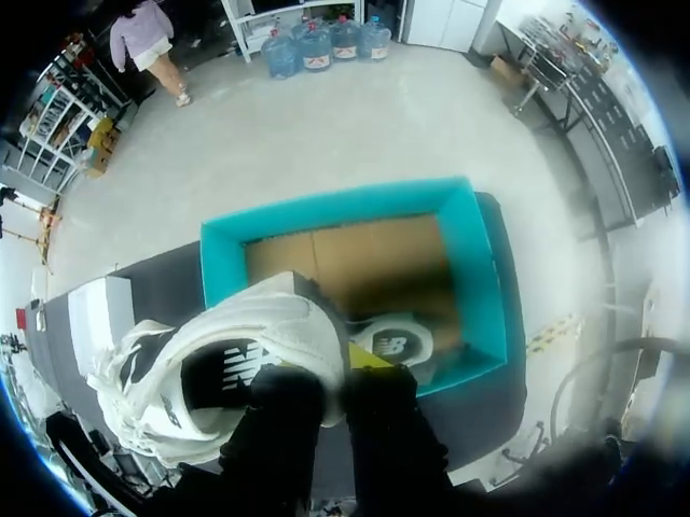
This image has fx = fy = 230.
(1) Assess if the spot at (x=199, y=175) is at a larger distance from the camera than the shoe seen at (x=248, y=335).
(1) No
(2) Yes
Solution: 2
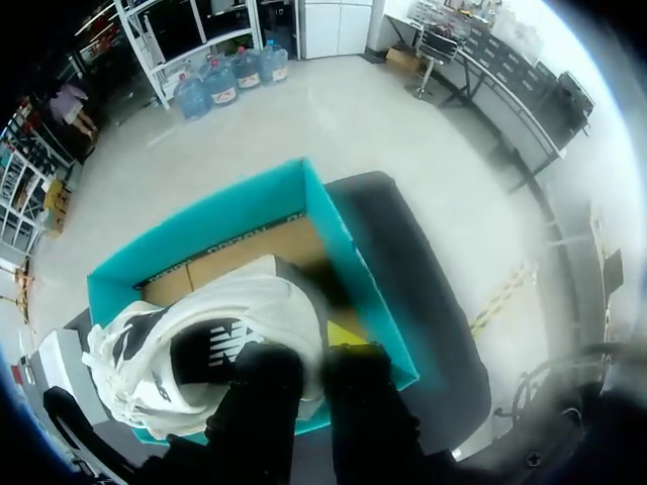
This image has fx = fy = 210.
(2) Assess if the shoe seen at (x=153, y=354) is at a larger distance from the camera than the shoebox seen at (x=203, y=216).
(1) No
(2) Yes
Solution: 1
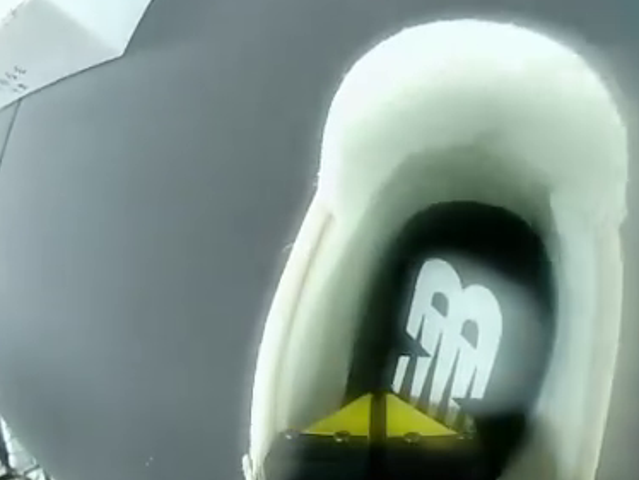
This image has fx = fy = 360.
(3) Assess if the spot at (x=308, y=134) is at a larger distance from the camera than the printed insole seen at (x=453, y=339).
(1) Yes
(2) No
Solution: 1
